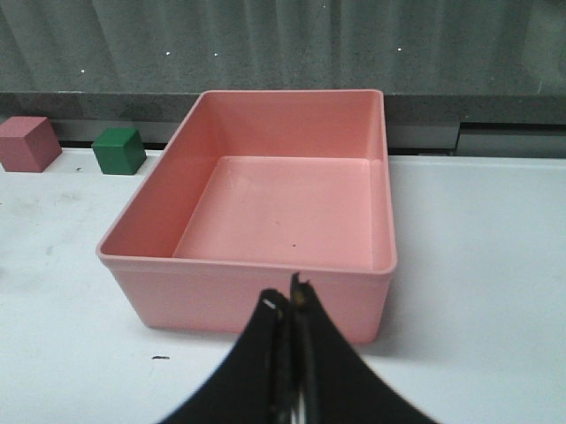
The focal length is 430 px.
pixel [302, 194]–pixel [491, 221] distance (mm) = 222
pixel [442, 367]–pixel [125, 77] distance (mm) = 578
pixel [488, 248]–pixel [311, 82] distance (mm) = 313
distant one of pixel [488, 248], pixel [311, 82] = pixel [311, 82]
pixel [491, 221] camera distance (mm) = 498
viewer distance to pixel [203, 303] (mm) = 374
pixel [125, 77] distance from viewpoint (mm) = 665
